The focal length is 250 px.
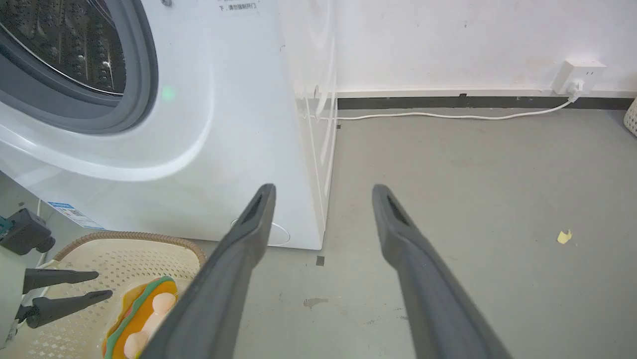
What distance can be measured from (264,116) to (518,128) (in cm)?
78.3

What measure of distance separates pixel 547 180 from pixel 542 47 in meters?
0.36

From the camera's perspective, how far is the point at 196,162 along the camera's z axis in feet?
1.08

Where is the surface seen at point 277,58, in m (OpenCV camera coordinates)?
(-0.032, -0.102, 0.209)

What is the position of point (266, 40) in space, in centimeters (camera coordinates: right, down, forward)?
(-4.0, -11.2, 19.9)

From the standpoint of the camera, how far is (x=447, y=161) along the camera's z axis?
648 mm

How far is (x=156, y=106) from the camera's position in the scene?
0.29m

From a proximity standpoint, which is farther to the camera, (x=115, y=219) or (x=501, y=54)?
(x=501, y=54)

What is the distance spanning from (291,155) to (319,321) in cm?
32.6

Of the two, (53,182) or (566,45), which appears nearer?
(53,182)

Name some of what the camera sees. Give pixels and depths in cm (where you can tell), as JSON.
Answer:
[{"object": "white cable", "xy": [448, 116]}, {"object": "basket", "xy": [129, 237], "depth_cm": 41.6}, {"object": "plush laundry", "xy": [144, 314], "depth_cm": 39.4}, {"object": "socket", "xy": [577, 70], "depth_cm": 61.9}]

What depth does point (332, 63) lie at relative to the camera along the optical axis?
0.61m

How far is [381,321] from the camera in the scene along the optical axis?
1.407 feet

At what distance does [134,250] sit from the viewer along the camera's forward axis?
0.45 meters

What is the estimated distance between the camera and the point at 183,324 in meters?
0.05

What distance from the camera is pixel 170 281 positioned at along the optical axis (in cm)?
45.6

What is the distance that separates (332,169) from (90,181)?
0.52 m

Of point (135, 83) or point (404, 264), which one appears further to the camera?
point (135, 83)
